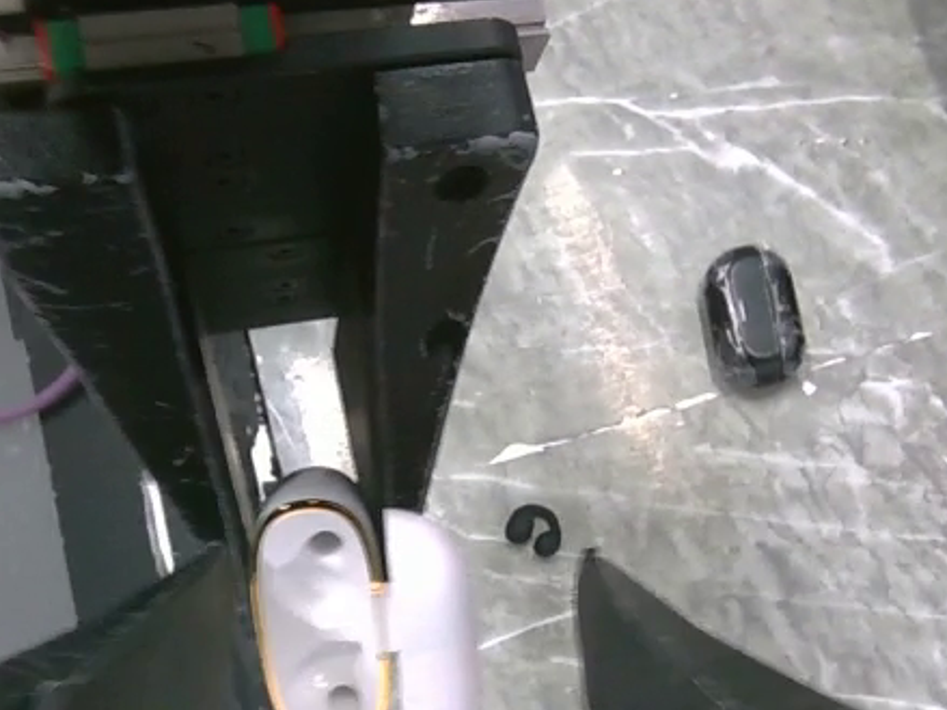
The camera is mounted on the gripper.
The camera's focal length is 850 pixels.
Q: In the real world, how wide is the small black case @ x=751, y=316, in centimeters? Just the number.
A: 4.1
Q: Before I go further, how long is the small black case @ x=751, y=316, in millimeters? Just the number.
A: 66
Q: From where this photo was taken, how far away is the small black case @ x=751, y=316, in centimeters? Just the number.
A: 38.1
